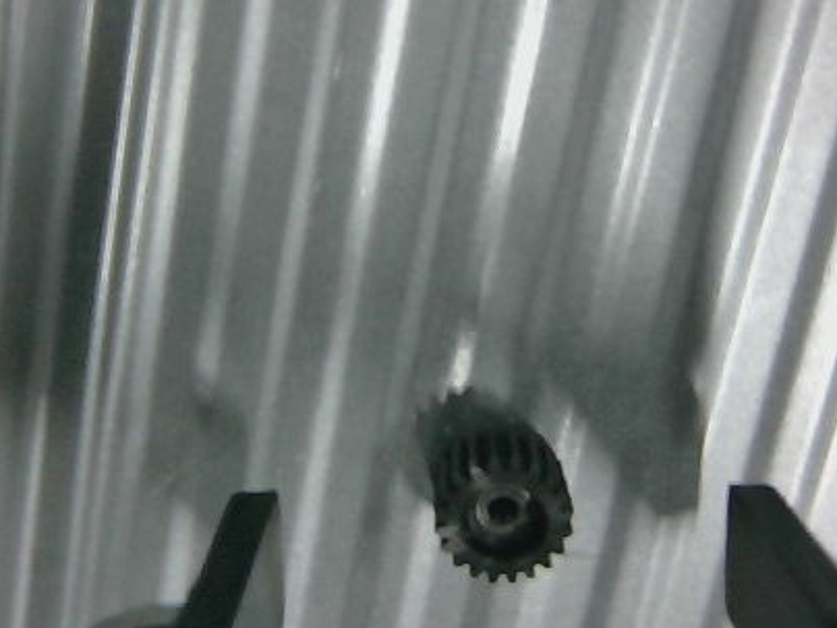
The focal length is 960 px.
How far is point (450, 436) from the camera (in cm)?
15.8
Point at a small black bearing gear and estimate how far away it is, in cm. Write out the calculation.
Pixel: (496, 473)
Edges: (492, 408), (510, 579)
Size in the image = √((510 − 492)² + (579 − 408)²) = 172 px
Actual size ≈ 2.6 cm
Depth = focal length × actual size ÷ size in the image = 960 × 2.6 ÷ 172 = 14.5 cm
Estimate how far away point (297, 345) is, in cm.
15.4
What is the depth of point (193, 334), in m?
0.15
